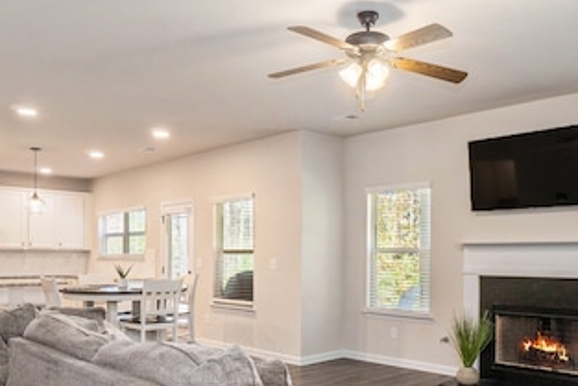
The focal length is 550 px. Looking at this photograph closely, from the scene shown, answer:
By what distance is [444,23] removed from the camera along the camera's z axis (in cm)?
366

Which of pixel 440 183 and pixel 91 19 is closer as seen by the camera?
pixel 91 19

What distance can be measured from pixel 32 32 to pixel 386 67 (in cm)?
238

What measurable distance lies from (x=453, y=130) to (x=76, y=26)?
3.87m

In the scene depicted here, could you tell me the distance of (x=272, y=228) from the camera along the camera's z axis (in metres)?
6.86

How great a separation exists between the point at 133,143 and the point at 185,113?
1.87 meters

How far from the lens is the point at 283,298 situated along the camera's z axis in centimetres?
662

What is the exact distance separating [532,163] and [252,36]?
3027mm

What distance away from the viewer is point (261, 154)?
23.4ft

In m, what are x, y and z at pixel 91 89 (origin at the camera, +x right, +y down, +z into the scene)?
(-1.77, -0.91, 5.22)

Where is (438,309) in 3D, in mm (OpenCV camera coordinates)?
(1669, 1298, 5929)

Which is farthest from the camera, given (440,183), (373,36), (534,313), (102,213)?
(102,213)

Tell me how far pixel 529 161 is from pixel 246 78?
2.80 metres

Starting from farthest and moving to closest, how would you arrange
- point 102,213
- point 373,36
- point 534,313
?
point 102,213, point 534,313, point 373,36

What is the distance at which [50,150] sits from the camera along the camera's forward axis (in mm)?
8227

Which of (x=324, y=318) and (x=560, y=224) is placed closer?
(x=560, y=224)

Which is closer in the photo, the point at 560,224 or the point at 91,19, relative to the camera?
the point at 91,19

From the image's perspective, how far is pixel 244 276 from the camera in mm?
7323

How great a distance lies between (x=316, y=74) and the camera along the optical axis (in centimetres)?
464

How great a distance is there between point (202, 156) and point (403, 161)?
10.00ft

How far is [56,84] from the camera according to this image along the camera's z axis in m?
5.08

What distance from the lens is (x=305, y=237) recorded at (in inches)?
255

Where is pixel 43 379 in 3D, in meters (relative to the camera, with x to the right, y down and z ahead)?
(-1.11, 0.85, 2.49)
